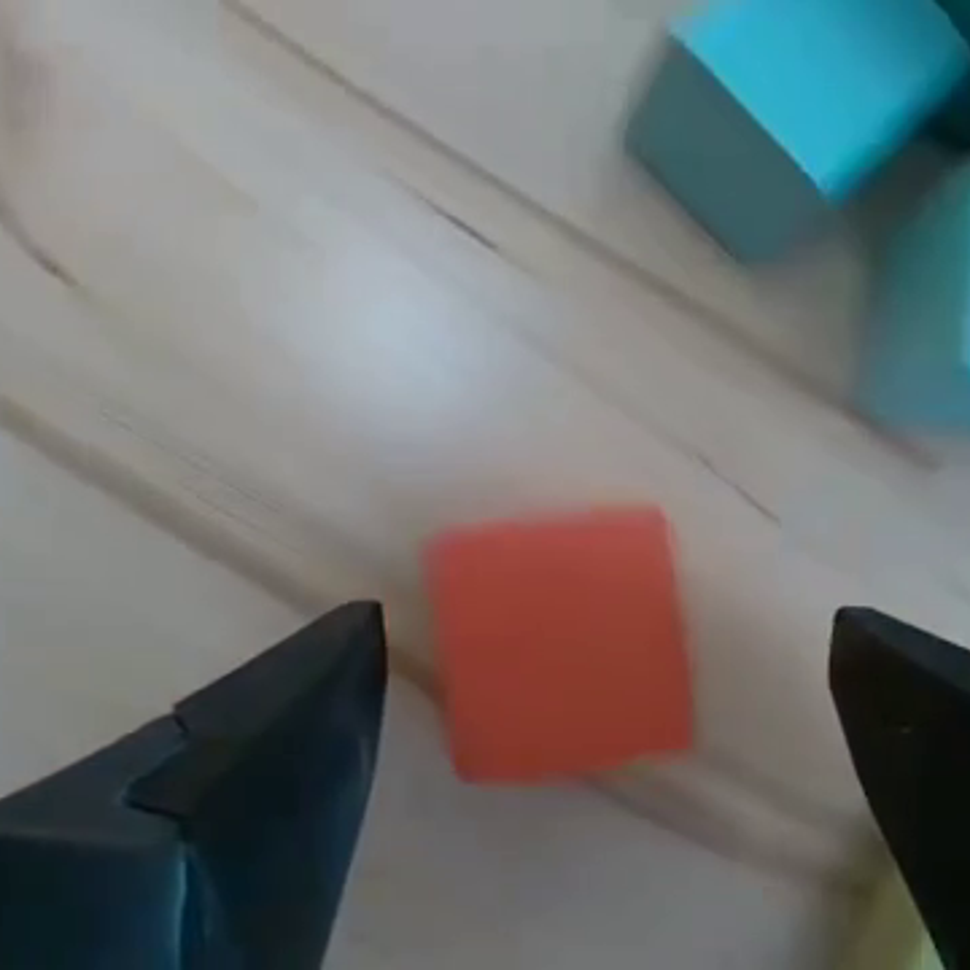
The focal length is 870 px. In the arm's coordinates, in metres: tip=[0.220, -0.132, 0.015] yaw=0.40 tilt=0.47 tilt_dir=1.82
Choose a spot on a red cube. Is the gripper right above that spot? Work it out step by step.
Red cube: pixel (561, 642)
Going straight down, the gripper lands at: (607, 637)
Error right in the picture ≈ -0.006 m
Error up in the picture ≈ -0.001 m
Picture right, in the arm's axes = (cos(yaw), sin(yaw)) = (cos(0.40), sin(0.40)) = (0.921, 0.389)
Picture up, in the arm's axes = (-sin(yaw), cos(yaw)) = (-0.389, 0.921)
Move = error right · picture right + error up · picture up = -0.006 · (0.921, 0.389) + (-0.001) · (-0.389, 0.921) = (-0.005, -0.003) m
New position = tip + move = (0.220, -0.132) + (-0.005, -0.003) = (0.215, -0.135) m
Length of the move = √((-0.005)² + (-0.003)²) = 0.006 m
Lined up (within 0.02 m)? 0.006 < 0.02, so yes
